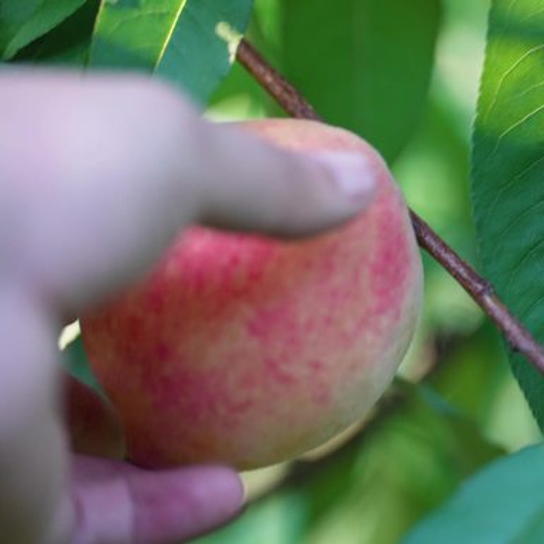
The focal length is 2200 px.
(1) Report the depth value at the brown branch at (461, 274). Answer in meters. Use a full sentence.
Solution: The distance from the camera to the brown branch at (461, 274) comes out to 0.434 metres.
(2) What's the range from the camera to the surface at (116, 92) in meters? Use a full sentence.
Solution: The camera is separated from the surface at (116, 92) by 0.335 metres.
(3) From this vantage point, how far off is the surface at (130, 341) in meters? Use a full sentence.
Solution: The camera is separated from the surface at (130, 341) by 0.408 metres.
